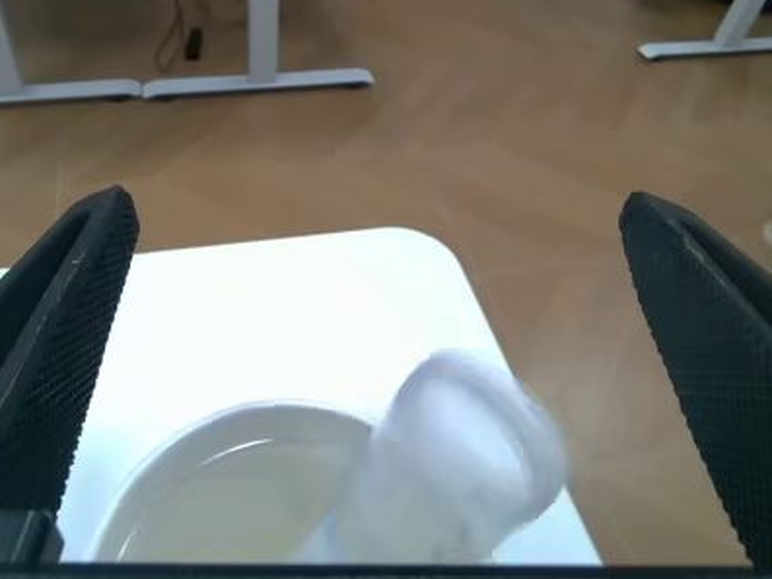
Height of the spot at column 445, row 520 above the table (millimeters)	92
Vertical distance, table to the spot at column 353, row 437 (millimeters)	89
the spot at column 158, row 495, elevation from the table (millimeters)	89
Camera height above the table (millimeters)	221
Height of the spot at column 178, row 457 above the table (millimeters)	91
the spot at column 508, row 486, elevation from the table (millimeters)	102
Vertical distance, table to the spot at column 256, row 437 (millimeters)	89
